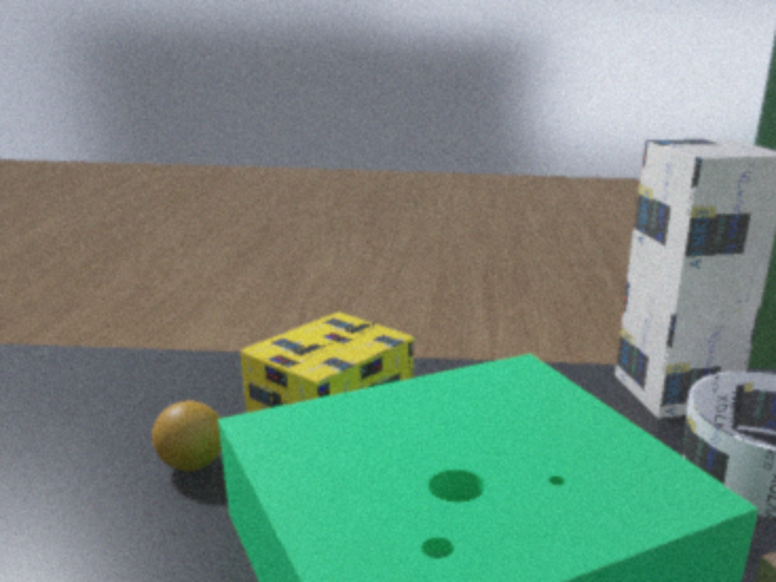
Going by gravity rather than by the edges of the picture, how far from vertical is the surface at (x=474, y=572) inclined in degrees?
90 deg.
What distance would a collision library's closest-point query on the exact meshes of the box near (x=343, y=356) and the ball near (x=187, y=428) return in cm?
4.4 centimetres.
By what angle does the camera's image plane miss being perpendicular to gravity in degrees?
70 deg.
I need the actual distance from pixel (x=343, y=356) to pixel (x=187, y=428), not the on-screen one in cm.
11.4 centimetres.
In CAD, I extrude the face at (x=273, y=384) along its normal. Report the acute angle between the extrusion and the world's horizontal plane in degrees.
0 deg.
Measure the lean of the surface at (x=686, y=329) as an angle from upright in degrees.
0 deg.
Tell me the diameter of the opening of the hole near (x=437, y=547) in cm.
1.4 centimetres.
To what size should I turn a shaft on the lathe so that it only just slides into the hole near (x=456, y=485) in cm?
2.7 centimetres.
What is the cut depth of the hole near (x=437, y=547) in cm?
0.7 centimetres.
